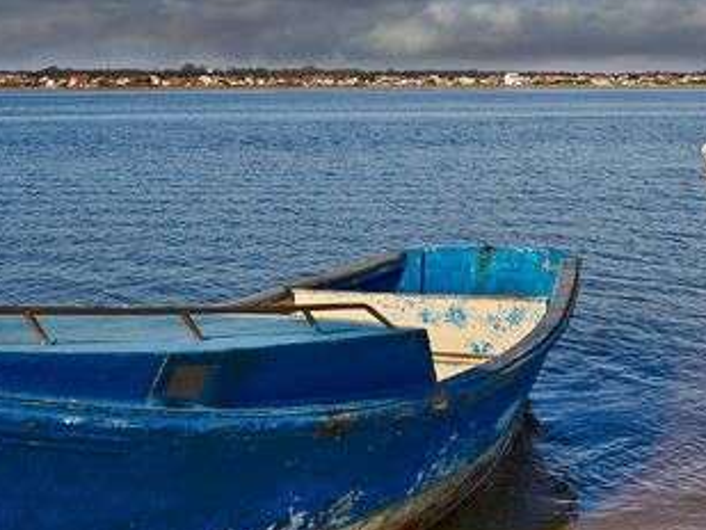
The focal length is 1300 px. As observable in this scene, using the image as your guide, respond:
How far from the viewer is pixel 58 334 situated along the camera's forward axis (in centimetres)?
855

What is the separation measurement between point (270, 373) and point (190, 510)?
110cm

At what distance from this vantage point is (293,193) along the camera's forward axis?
150ft

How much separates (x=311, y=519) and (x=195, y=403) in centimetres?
130

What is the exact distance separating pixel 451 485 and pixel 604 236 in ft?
76.2

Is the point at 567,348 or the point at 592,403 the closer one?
the point at 592,403

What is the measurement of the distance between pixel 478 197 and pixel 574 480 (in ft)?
106

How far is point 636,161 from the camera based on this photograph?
215 feet

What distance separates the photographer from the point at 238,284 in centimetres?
2536

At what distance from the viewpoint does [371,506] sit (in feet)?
30.3

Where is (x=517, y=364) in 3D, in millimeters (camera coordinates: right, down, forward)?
(1360, 826, 10855)

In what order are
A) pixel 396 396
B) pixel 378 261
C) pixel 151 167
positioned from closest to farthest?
pixel 396 396, pixel 378 261, pixel 151 167

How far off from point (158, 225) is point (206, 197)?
8.38 metres

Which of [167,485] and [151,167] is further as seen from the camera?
[151,167]

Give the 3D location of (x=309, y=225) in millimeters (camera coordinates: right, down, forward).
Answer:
(-1206, -1097, 35945)

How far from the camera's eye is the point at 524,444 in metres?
13.8

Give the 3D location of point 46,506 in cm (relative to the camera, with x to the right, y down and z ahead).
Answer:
(-173, 136, 727)

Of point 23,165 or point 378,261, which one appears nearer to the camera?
point 378,261

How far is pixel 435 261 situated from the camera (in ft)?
51.1

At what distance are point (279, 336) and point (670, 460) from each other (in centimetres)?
577

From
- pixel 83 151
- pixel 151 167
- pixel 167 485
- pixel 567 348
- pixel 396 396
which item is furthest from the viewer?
pixel 83 151

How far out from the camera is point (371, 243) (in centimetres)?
3196

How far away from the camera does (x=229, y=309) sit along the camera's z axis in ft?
30.7
